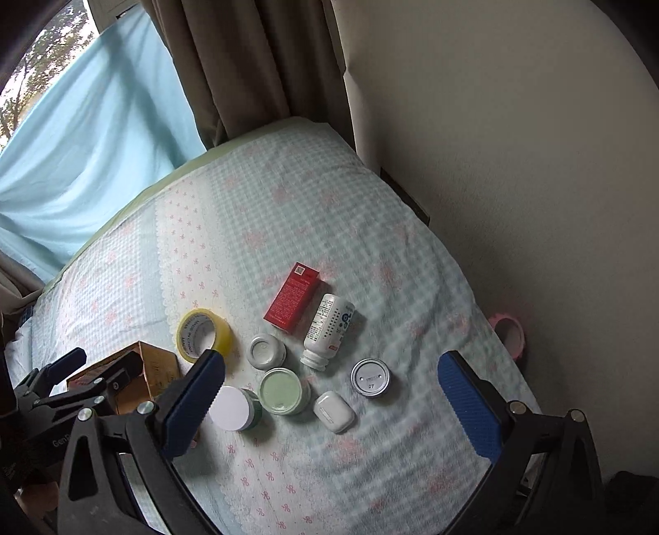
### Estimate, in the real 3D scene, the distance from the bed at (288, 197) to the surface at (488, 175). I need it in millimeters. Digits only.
402

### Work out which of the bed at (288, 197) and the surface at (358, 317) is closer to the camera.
surface at (358, 317)

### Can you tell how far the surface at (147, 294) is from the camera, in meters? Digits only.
0.451

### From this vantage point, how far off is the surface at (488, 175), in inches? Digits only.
14.6

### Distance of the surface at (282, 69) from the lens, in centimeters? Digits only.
54.8

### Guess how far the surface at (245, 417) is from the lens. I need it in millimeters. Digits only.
292

